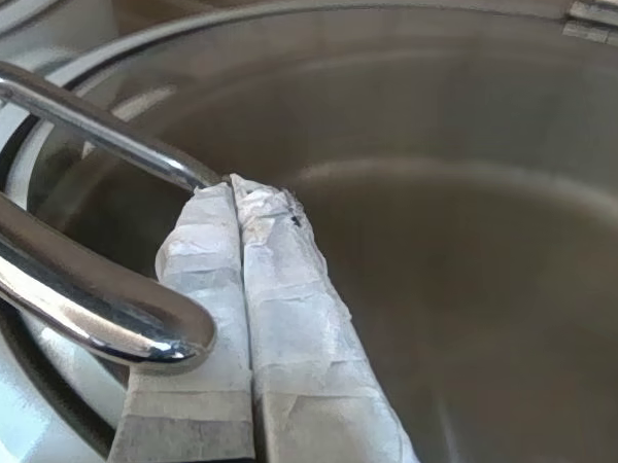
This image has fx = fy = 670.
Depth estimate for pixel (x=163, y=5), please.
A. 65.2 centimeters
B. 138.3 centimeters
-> A
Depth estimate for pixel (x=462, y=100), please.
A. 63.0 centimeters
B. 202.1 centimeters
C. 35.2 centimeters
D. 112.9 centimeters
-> C
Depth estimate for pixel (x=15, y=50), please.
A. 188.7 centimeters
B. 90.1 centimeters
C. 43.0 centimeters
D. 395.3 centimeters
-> C
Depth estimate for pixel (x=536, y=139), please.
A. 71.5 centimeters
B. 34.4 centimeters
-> B
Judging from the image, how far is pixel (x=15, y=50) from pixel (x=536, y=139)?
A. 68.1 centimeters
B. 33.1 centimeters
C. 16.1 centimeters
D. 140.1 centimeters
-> B
